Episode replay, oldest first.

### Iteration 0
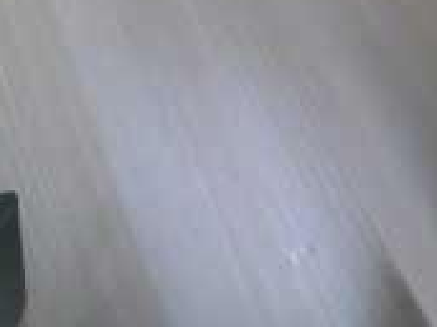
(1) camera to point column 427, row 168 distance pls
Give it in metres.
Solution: About 0.132 m from the camera.
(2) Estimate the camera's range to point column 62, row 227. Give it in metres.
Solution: About 0.122 m from the camera.
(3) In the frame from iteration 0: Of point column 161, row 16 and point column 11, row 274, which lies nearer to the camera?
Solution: Closer: point column 11, row 274

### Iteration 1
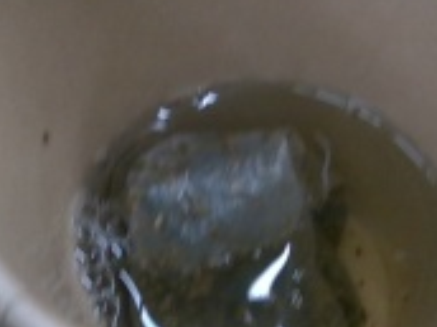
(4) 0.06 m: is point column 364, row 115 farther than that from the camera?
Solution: Yep.
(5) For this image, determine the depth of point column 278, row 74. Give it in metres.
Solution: Somewhere near 0.108 m.

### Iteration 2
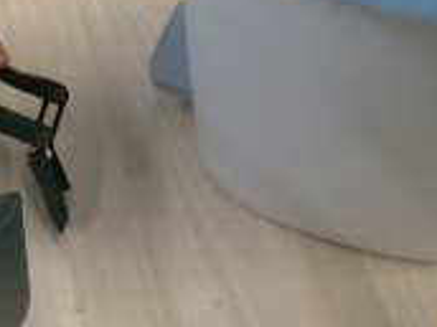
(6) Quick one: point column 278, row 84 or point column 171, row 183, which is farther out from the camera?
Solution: Point column 171, row 183 lies farther out.
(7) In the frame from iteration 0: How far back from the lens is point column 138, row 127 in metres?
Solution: Approximately 0.134 m.
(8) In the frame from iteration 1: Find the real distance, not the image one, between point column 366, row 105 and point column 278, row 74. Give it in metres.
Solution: Looks like 0.018 m.
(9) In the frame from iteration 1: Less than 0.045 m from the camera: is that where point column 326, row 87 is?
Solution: Nope.
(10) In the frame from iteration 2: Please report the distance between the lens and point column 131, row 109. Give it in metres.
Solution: It's roughly 0.324 m from the lens.
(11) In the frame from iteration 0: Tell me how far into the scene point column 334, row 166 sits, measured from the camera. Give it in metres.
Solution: The depth is 0.132 m.
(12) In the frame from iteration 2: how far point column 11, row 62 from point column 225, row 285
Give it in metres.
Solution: I get 0.195 m.
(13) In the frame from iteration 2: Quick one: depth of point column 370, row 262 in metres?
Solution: Around 0.280 m.
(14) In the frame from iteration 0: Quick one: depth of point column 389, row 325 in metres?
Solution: Close to 0.115 m.
